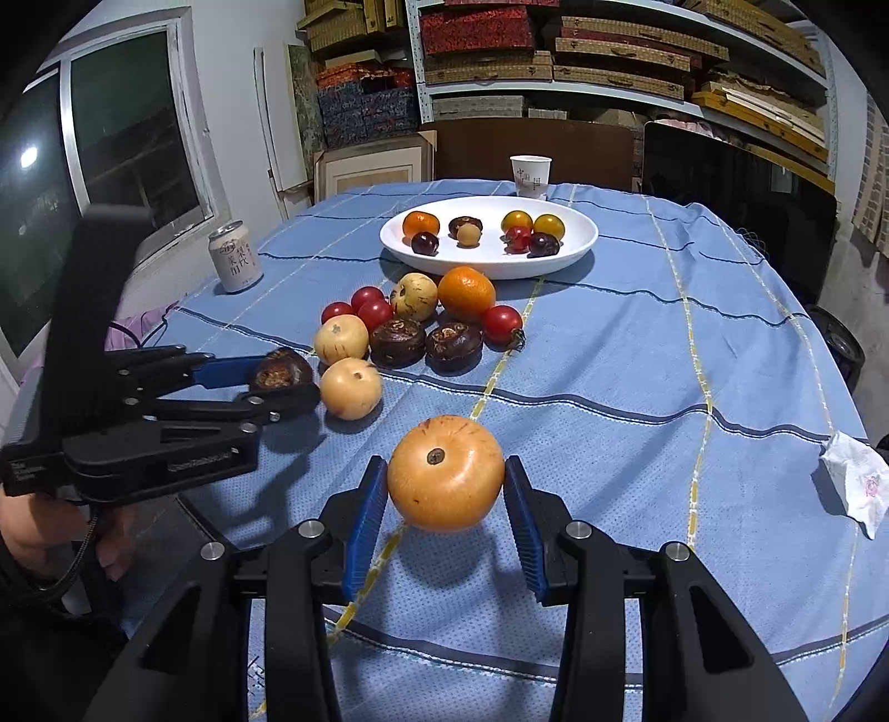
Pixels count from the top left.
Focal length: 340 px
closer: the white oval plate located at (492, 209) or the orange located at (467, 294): the orange
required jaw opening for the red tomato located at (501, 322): 3.0 cm
